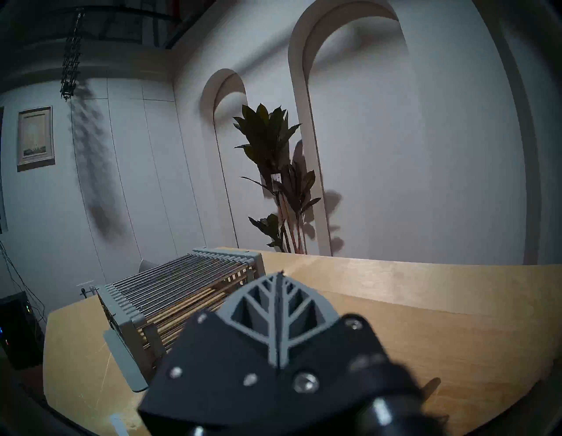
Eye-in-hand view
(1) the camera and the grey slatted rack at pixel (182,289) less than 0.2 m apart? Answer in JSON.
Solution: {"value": false}
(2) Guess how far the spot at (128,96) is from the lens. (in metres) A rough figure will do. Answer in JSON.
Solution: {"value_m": 2.1}
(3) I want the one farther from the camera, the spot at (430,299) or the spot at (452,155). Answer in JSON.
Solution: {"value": "spot at (452,155)"}
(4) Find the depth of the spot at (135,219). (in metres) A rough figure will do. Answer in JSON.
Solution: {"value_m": 2.1}
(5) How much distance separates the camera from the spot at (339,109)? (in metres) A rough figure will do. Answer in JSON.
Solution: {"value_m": 1.5}
